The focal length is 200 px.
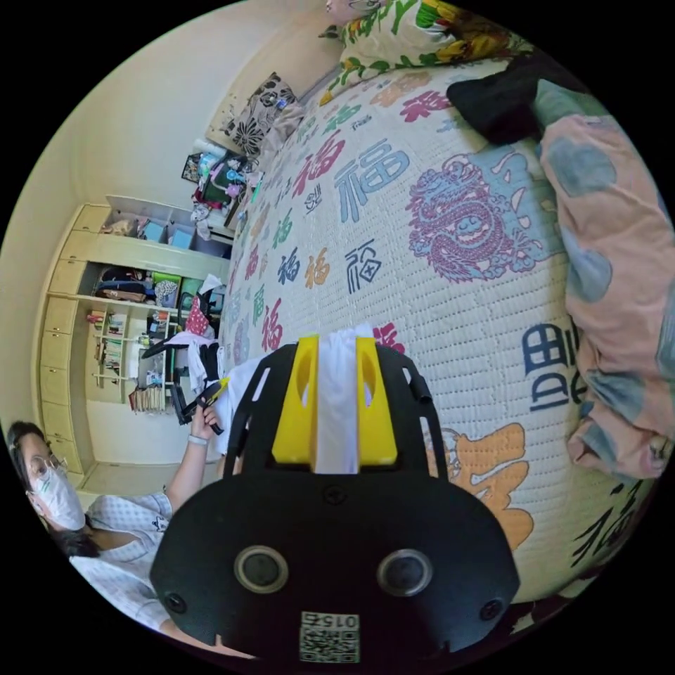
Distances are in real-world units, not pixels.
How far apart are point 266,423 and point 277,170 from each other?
91.5 cm

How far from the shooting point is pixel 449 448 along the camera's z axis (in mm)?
119

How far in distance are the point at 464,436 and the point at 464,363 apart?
0.052 m

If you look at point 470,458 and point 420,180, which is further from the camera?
point 420,180

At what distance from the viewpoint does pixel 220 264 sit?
201.4 cm

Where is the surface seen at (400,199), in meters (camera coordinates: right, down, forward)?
(0.066, -0.152, 0.169)

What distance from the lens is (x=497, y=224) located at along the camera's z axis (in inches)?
4.07

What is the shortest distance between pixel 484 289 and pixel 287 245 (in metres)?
0.340

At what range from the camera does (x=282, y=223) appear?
384mm

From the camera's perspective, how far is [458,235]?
0.418ft

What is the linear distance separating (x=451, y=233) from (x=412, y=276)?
0.167ft

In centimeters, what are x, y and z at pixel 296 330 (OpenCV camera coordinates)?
(-6.1, -2.0, 28.3)

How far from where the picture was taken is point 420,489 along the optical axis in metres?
0.044

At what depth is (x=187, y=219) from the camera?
5.230ft

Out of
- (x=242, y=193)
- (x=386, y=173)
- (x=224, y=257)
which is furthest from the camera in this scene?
(x=224, y=257)

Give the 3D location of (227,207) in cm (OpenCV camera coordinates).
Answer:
(-96.9, -119.2, 131.5)

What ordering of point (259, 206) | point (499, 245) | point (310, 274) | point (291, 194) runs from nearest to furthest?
point (499, 245), point (310, 274), point (291, 194), point (259, 206)

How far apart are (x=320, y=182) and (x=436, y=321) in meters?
0.334

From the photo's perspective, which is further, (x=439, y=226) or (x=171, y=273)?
(x=171, y=273)

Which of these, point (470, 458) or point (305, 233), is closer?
point (470, 458)

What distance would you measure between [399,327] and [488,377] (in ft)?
0.267

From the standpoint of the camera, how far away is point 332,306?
22.8cm

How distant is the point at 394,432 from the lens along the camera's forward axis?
6.5 centimetres
